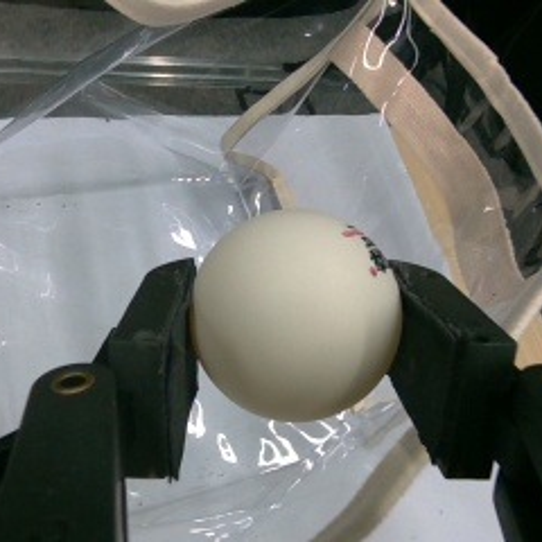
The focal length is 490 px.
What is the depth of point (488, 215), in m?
0.218
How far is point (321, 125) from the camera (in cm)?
42.1
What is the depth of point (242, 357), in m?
0.081
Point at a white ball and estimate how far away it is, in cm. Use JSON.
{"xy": [296, 312], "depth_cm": 7.9}
